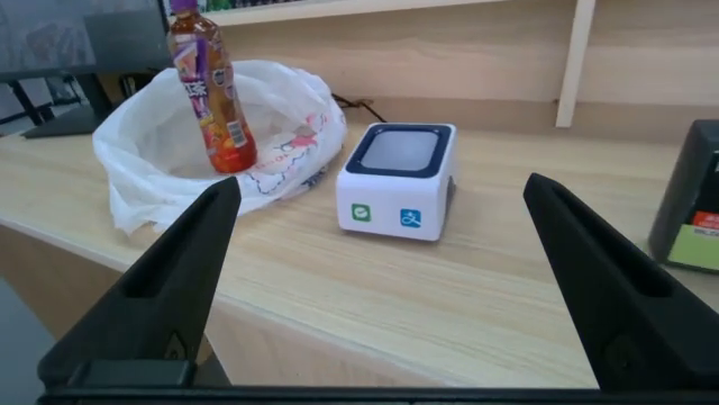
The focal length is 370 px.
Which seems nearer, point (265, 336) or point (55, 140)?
point (265, 336)

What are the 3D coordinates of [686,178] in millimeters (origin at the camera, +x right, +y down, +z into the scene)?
(228, -18, 253)

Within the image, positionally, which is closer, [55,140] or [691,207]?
[691,207]

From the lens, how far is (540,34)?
1.798 feet

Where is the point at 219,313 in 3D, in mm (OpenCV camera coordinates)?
(-130, 101, 339)

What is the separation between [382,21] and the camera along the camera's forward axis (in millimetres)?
640

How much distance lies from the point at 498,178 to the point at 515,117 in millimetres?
191

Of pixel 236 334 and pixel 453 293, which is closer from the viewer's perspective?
pixel 453 293

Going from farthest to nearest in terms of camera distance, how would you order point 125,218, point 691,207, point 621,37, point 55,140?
point 55,140 > point 621,37 > point 125,218 > point 691,207

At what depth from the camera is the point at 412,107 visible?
0.653 metres

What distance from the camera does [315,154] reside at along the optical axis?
45.1 centimetres

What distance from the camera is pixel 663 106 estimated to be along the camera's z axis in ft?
1.713

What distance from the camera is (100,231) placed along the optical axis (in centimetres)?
43.1

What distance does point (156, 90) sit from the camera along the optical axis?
50.0 centimetres

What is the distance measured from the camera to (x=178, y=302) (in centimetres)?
7.8

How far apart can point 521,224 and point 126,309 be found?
350mm

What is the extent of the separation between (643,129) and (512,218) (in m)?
0.271

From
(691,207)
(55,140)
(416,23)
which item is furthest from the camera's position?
(55,140)

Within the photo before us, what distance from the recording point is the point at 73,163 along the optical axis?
0.629m

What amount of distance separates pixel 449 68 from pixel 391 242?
41.2cm

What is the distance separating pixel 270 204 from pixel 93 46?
0.629m

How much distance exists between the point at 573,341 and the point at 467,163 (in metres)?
0.260

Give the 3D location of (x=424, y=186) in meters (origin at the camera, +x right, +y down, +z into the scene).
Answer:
(0.056, -0.016, 0.321)
